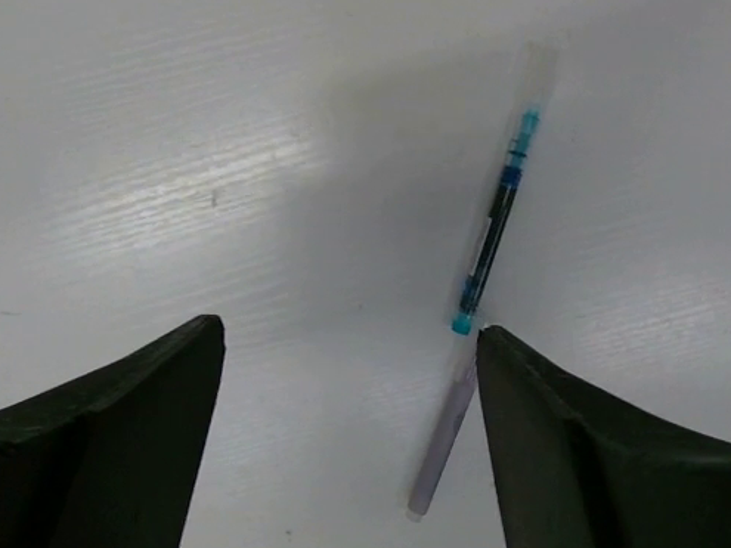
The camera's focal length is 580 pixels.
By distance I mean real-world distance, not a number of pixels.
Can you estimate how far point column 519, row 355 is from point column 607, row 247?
I'd say 19.7 centimetres.
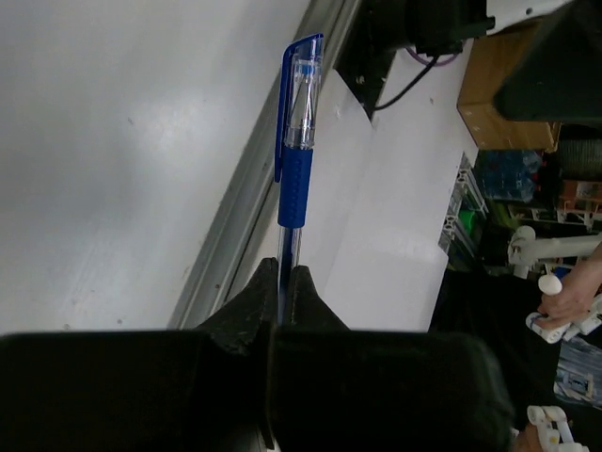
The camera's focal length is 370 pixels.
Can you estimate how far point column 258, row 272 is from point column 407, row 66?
I'd say 59.3 centimetres.
